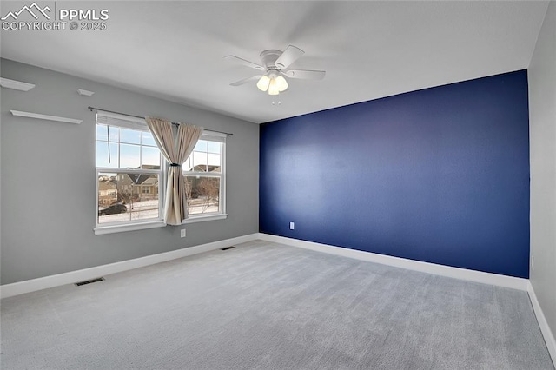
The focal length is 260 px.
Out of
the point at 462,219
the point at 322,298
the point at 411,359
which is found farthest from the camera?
the point at 462,219

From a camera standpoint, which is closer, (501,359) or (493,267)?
(501,359)

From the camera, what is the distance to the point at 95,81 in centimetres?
335

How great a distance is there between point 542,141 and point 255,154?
14.4 ft

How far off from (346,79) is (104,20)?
2524 mm

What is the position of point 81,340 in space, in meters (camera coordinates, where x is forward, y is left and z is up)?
(1.98, 1.49, -1.18)

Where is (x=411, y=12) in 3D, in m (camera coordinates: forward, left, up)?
(1.98, -1.01, 1.31)

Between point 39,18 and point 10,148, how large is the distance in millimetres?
1454

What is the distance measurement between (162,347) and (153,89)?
316 centimetres

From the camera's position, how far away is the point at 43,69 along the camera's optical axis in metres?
2.96

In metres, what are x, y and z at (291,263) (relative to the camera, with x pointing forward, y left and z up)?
(3.94, -0.20, -1.18)

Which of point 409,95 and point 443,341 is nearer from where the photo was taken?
point 443,341

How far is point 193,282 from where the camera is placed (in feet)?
10.3

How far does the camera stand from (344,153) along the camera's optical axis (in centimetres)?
447

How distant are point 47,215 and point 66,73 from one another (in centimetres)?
169

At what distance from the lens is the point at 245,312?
2441 millimetres

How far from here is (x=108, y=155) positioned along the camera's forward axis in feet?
11.6

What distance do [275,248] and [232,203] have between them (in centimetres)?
123

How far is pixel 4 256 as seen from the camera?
2734 mm

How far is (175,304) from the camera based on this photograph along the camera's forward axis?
8.47 feet

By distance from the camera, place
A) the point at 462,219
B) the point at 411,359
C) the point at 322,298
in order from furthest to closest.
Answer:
the point at 462,219
the point at 322,298
the point at 411,359

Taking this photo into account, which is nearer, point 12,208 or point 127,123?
point 12,208

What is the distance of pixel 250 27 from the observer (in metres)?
2.18
